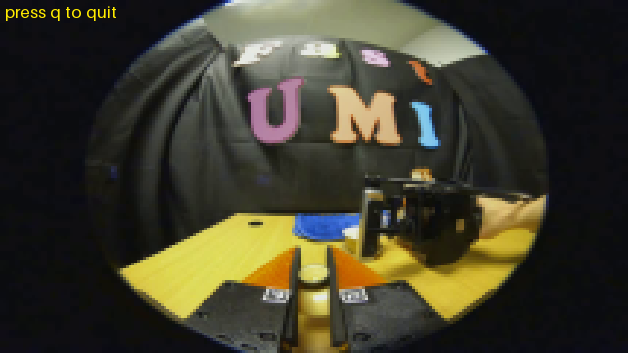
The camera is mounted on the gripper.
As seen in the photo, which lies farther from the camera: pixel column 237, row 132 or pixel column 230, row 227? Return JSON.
{"estimate": "pixel column 237, row 132"}
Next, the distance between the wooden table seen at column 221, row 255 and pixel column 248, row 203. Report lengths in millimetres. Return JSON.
{"estimate_mm": 405}
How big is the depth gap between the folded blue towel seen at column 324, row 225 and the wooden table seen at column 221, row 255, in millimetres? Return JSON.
{"estimate_mm": 169}
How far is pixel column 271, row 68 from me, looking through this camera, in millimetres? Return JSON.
{"estimate_mm": 599}
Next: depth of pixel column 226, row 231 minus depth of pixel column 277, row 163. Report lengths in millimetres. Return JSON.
{"estimate_mm": -221}
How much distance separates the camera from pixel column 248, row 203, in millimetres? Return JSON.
{"estimate_mm": 648}
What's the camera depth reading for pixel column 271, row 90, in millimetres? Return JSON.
{"estimate_mm": 599}
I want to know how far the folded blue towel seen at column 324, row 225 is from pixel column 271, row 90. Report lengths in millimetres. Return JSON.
{"estimate_mm": 684}
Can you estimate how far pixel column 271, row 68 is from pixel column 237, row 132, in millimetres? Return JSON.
{"estimate_mm": 438}
